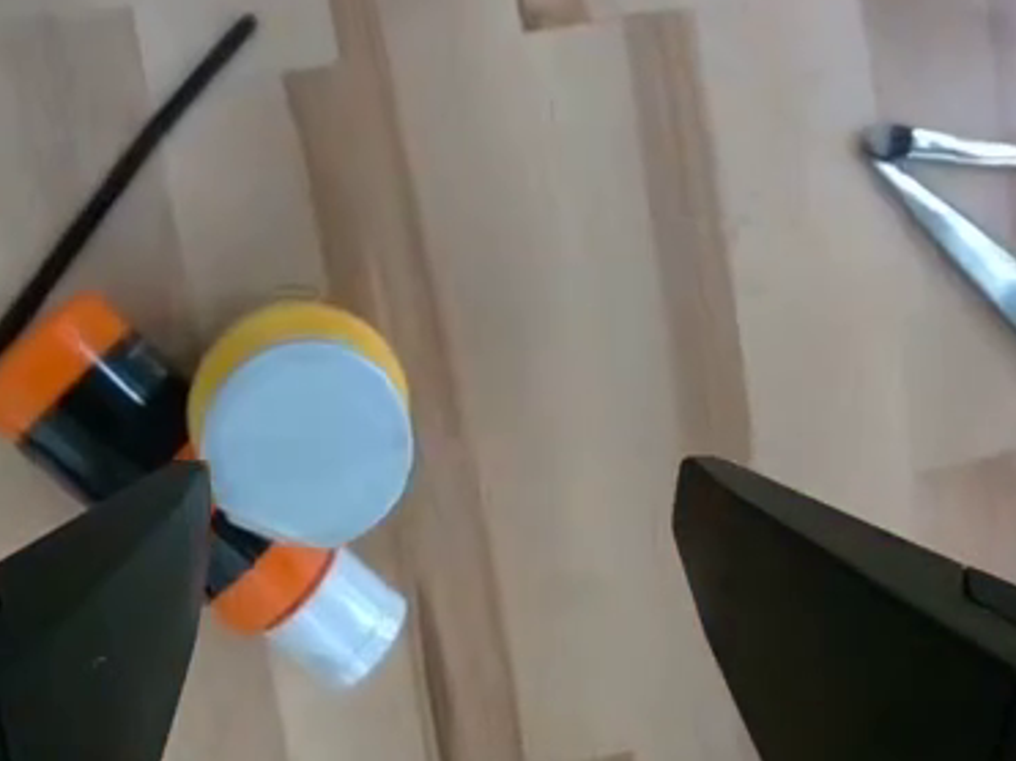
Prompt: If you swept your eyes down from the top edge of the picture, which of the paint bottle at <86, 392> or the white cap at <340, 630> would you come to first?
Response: The paint bottle.

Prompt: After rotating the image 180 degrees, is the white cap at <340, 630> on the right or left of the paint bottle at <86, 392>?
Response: Left.

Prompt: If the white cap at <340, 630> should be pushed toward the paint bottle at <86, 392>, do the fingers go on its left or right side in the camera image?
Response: Right.

